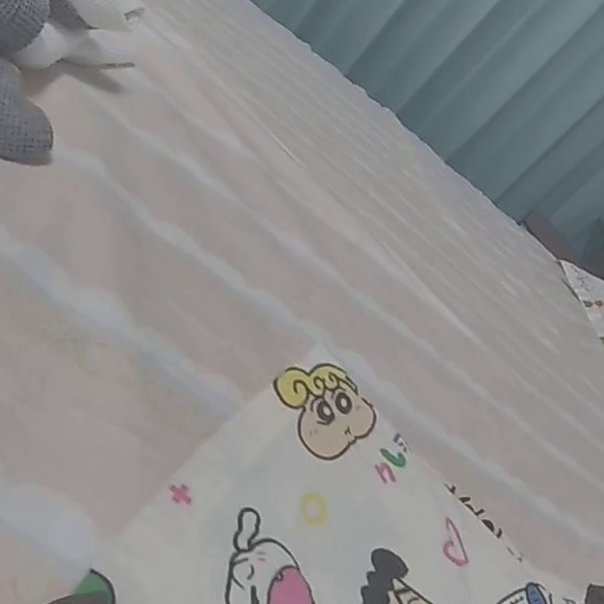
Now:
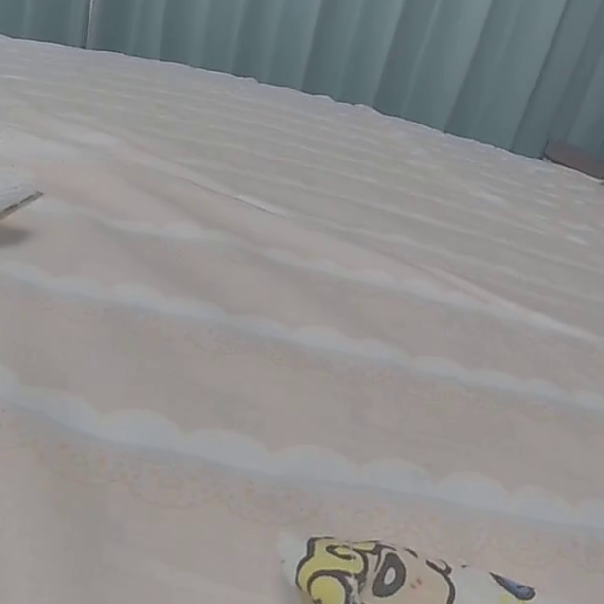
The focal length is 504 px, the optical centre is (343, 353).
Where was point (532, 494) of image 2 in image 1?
[393, 387]
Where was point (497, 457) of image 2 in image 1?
[379, 359]
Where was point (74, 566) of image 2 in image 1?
[127, 280]
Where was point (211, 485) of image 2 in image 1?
[211, 282]
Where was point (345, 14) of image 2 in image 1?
[411, 27]
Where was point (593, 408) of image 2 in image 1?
[457, 375]
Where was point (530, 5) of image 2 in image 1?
[568, 92]
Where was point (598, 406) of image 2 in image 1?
[461, 376]
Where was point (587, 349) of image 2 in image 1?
[472, 346]
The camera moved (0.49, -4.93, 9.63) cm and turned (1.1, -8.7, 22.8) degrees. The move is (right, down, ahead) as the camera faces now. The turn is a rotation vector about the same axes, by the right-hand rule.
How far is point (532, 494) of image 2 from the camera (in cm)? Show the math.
Match in image 1: (393, 387)
Lens distortion: too large to triangulate
Depth ≈ 17.9 cm
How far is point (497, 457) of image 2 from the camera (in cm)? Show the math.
Match in image 1: (379, 359)
Lens distortion: small
Without the rotation = (379, 359) rotated by (-1.1, 8.7, -22.8) degrees = (457, 339)
Disparity in y = 339 − 457 = -118 px
Pixels from centre = 339 − 353 = -14 px
Depth = (focal length × move down − pixels from centre × move ahead) ÷ disparity = (504 × (-4.93) − (-14) × 9.63) ÷ (-118) = (-2484.72 − (-134.82)) ÷ (-118) = -2349.9 ÷ (-118) = 19.9 cm
